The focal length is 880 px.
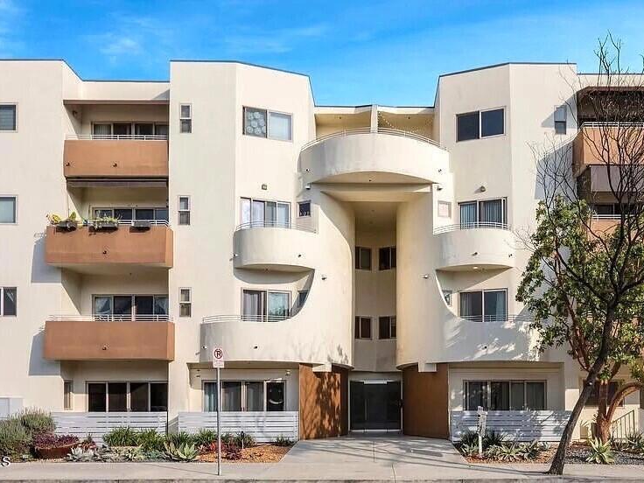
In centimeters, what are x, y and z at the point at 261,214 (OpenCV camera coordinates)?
(-222, -98, 3229)

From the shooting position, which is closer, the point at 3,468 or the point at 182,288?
the point at 3,468

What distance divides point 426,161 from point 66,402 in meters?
15.5

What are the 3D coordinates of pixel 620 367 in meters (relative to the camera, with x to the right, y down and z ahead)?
(10.29, 4.36, 29.99)

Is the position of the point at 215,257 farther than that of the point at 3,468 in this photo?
Yes

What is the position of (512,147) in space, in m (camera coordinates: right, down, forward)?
(6.89, -3.40, 31.63)

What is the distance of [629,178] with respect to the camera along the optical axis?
2103cm

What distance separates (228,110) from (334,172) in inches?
176

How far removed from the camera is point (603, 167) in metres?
30.0

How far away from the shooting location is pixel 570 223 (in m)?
26.2

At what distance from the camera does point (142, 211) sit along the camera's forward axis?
112 ft

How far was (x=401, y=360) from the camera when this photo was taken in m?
33.4

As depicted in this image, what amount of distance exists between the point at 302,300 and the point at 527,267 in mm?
8645

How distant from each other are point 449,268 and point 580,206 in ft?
20.9

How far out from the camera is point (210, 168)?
3192 cm

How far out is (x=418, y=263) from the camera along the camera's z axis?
1286 inches

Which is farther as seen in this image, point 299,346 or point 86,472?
point 299,346

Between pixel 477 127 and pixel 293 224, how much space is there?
7.72m

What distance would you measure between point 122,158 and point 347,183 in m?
8.27

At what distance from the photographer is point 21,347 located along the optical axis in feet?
102

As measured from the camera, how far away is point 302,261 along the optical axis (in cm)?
3147
